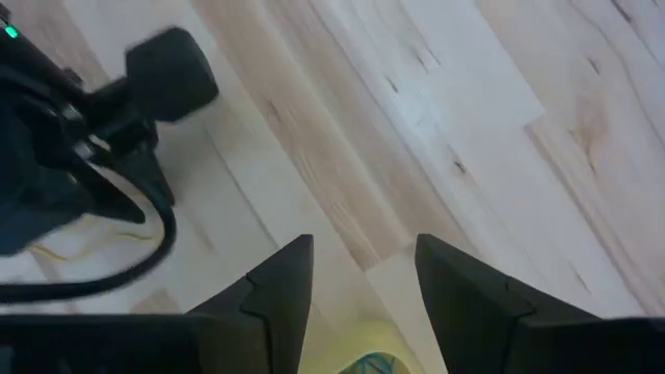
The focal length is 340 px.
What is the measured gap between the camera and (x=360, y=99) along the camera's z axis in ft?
0.829

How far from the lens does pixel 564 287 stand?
0.244 metres

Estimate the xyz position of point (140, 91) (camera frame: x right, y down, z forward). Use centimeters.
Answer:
(-10.0, -5.1, 17.4)

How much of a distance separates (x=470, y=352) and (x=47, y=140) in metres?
0.182

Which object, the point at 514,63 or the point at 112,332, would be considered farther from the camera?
the point at 514,63

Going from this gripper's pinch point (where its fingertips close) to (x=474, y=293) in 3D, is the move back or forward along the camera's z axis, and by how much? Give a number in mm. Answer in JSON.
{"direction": "back", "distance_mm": 39}

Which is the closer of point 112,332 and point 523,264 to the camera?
point 112,332

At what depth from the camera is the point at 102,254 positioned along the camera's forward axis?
26.9cm

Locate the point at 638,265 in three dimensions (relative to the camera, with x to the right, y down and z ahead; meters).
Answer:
(0.220, 0.055, 0.240)

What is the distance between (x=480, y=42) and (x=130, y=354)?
0.277 meters

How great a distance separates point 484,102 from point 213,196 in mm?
216

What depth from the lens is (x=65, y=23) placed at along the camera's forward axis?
0.877 feet

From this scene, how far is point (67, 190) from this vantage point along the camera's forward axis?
148 millimetres

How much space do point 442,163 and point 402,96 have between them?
58 mm

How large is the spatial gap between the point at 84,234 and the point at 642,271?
1.394ft

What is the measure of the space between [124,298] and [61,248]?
0.066m

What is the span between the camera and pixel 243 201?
0.260 m

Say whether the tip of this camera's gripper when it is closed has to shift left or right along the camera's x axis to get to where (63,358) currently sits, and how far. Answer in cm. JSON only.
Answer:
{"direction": "left", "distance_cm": 4.0}

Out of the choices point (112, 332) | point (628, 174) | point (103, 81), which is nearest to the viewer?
point (112, 332)

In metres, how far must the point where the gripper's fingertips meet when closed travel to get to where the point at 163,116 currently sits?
0.140

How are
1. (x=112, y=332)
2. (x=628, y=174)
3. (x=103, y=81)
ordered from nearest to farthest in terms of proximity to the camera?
(x=112, y=332) < (x=628, y=174) < (x=103, y=81)

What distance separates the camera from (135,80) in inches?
6.76

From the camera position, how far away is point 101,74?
10.47 inches

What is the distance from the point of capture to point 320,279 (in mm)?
257

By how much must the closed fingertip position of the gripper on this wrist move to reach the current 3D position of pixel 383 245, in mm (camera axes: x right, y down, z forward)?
(27, 24, 144)

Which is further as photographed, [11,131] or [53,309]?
[53,309]

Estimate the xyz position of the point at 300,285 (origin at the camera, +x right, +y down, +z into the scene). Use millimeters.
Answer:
(-8, 24, 83)
